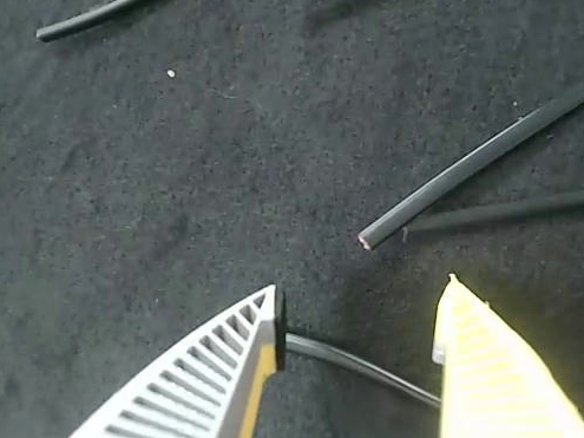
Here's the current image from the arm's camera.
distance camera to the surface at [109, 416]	3.4 inches
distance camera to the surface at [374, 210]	5.5 inches
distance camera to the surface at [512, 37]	5.3 inches
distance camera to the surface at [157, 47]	6.3 inches
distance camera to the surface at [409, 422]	5.1 inches
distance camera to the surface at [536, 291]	5.0 inches
